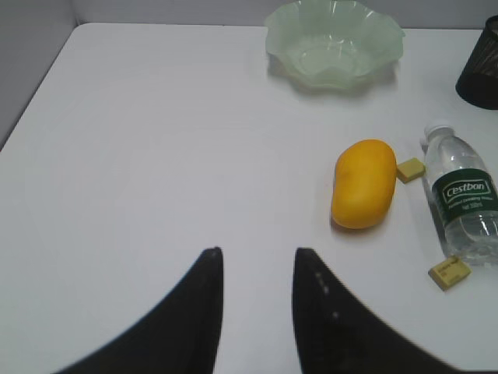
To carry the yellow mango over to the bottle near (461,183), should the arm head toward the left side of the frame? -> no
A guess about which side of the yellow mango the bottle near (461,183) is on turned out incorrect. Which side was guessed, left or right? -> left
